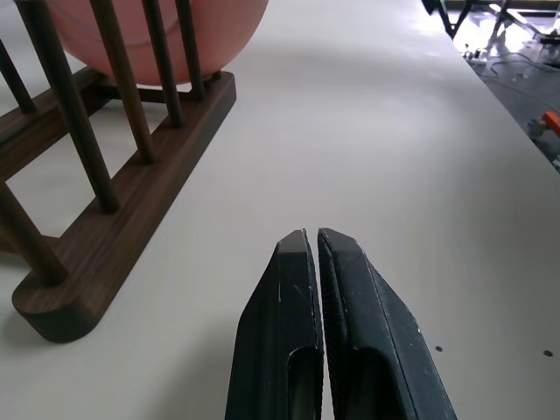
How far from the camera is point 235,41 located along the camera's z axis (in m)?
0.228

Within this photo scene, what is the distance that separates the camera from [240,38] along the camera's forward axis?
229mm

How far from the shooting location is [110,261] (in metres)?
0.133

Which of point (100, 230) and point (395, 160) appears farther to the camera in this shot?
point (395, 160)

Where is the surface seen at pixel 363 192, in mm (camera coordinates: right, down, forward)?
(46, -11, 191)

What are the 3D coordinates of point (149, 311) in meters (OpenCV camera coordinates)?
(-0.053, 0.040, 0.138)

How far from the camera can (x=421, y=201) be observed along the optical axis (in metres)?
0.186

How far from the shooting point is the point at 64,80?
0.386 feet

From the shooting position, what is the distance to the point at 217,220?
17.7 cm

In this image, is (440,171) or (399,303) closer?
(399,303)

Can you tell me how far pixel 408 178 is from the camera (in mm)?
202

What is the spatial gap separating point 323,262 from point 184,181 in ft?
0.425

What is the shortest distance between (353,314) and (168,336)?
91 millimetres

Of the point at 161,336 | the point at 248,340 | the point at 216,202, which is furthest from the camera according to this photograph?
the point at 216,202

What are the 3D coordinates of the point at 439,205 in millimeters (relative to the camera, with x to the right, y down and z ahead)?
(86, -4, 185)

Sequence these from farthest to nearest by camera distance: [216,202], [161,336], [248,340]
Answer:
1. [216,202]
2. [161,336]
3. [248,340]

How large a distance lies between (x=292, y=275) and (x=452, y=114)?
0.806ft

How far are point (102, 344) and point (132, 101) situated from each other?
0.342 feet

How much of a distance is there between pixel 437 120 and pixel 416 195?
9.7 cm

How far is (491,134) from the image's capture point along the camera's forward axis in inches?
9.45

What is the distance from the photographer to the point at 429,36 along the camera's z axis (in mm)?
390

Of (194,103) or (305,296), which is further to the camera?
(194,103)

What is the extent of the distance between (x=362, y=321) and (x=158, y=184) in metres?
0.130
